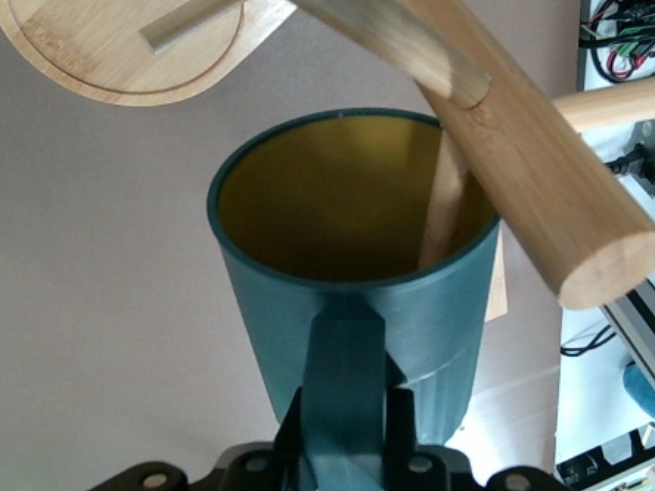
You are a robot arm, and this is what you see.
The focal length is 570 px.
**Question:** What depth does the camera see the thick post @ (503, 131) at? No need to be exact. Answer in a sentence.
**Answer:** The thick post @ (503, 131) has a depth from the camera of 119 millimetres.

**Question:** Determine whether the spot at pixel (499, 326) is positioned farther from the camera than the thin peg @ (447, 211). (Y/N)
**Answer:** Y

**Question:** The spot at pixel (602, 211) is how far from the camera? No need to be exact. Answer in a sentence.
**Answer:** Measured from the camera, the spot at pixel (602, 211) is 102 millimetres away.

**Question:** i need the depth for the spot at pixel (601, 366)
No need to be exact. Answer in a sentence.
**Answer:** Seen from the camera, the spot at pixel (601, 366) lies at a depth of 1036 millimetres.

**Question:** depth from camera for the spot at pixel (351, 466)
No need to be exact. Answer in a sentence.
**Answer:** The camera depth at the spot at pixel (351, 466) is 120 millimetres.

